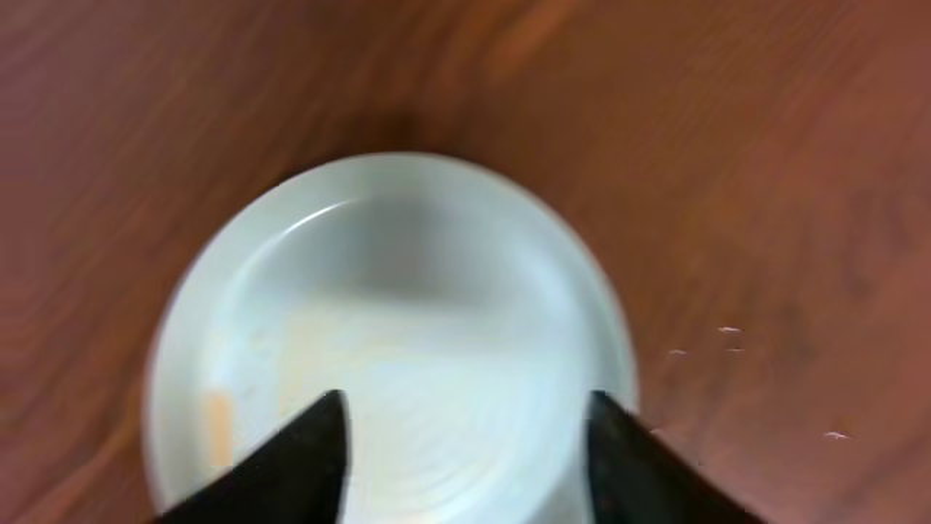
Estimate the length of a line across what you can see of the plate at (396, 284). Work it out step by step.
True size ≈ 18.9 cm
Edges: (156, 338), (627, 338)
Size in the image = 627 − 156 = 471 px
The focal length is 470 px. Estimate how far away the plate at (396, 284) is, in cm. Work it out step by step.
Depth = focal length × true size / size in the image = 470 × 18.9 / 471 = 18.9 cm
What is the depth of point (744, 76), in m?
0.212
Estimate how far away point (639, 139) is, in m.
0.211
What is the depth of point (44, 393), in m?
0.216
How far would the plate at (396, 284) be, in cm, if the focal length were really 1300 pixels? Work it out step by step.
Depth = focal length × true size / size in the image = 1300 × 18.9 / 471 = 52.2 cm
